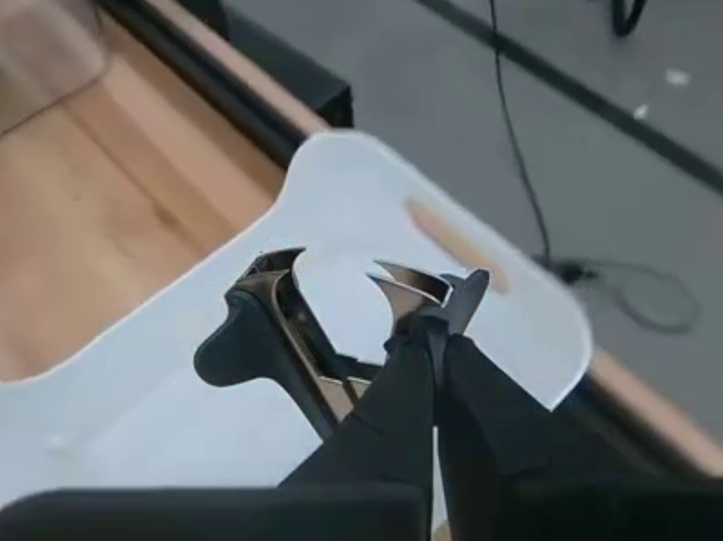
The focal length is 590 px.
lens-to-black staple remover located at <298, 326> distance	12cm
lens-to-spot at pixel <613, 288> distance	123cm
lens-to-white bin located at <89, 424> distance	25cm
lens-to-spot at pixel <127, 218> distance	32cm
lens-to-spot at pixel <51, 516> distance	4cm
